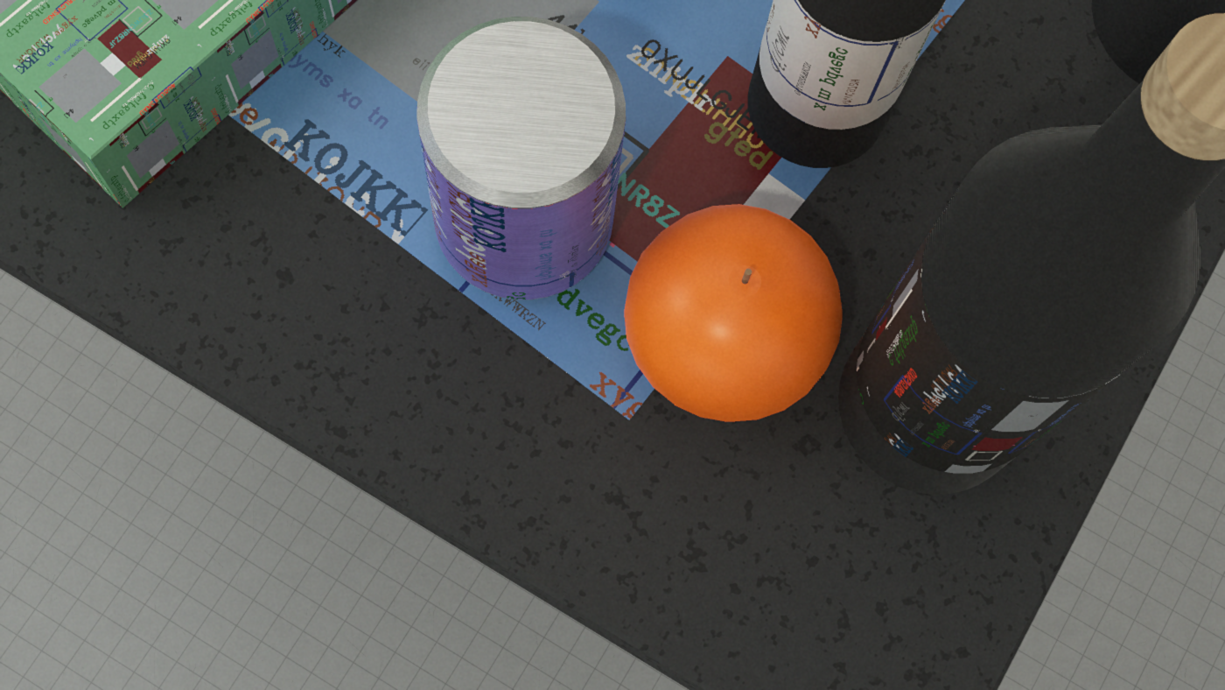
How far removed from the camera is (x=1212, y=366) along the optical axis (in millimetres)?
1585

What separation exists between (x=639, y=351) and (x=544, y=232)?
6.0 cm

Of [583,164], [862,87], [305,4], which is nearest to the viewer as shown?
[583,164]

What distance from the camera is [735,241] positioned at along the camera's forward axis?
603 millimetres

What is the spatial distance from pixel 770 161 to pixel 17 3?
0.310m

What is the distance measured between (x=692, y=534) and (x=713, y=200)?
142mm

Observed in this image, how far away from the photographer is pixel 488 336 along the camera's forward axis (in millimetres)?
667

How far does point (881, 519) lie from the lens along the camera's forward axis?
653 millimetres

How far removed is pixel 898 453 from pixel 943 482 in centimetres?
2.7

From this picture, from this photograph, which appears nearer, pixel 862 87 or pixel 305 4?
pixel 862 87

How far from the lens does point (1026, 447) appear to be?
59.8 cm

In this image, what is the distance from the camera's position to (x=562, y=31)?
1.923 ft

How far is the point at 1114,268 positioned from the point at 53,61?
411 mm

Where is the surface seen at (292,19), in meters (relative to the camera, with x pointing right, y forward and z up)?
(-0.131, 0.673, 0.133)

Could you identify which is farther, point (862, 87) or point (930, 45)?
point (930, 45)

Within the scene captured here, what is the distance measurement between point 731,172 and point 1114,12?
7.00 inches

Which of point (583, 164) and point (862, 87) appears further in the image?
point (862, 87)

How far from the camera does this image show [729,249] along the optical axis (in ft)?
1.975

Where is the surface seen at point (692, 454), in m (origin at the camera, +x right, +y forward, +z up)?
(0.032, 0.657, -0.044)

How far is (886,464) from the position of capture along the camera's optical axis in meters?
0.641

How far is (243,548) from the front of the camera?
1493 mm

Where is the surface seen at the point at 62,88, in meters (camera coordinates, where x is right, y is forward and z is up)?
(-0.212, 0.634, 0.099)

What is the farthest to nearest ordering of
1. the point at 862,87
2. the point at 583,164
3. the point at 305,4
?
the point at 305,4 → the point at 862,87 → the point at 583,164
